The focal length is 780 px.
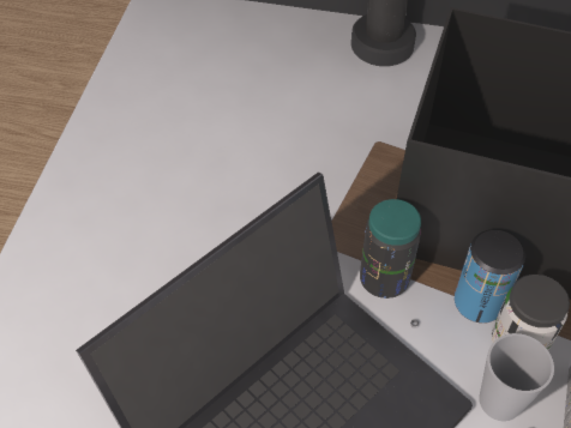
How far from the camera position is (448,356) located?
3.180ft

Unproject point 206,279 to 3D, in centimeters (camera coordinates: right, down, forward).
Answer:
(-8.3, 7.0, 82.3)

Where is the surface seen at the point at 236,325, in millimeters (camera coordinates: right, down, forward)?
(-56, 128, 889)

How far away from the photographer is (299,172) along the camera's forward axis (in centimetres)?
115.9

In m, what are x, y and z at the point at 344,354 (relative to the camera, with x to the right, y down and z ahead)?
(0.074, 0.174, 0.958)

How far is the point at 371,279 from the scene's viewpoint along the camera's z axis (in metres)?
0.996

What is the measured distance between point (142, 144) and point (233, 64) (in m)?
0.225

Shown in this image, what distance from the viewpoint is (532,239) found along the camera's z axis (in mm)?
954

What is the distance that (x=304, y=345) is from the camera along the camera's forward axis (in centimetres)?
96.5

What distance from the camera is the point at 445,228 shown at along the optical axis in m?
0.992

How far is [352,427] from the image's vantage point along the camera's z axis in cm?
90.0

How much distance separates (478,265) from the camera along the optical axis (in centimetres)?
91.4

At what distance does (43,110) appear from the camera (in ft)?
6.855
